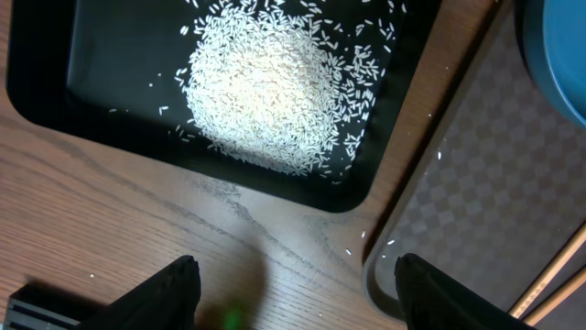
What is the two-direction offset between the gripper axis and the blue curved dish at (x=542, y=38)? right 0.158 m, up 0.063 m
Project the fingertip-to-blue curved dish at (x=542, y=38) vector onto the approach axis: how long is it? 0.133 m
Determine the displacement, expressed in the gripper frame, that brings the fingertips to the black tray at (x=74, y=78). left 0.183 m, up 0.030 m, forward 0.180 m
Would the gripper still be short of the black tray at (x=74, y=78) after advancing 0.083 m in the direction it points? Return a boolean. true
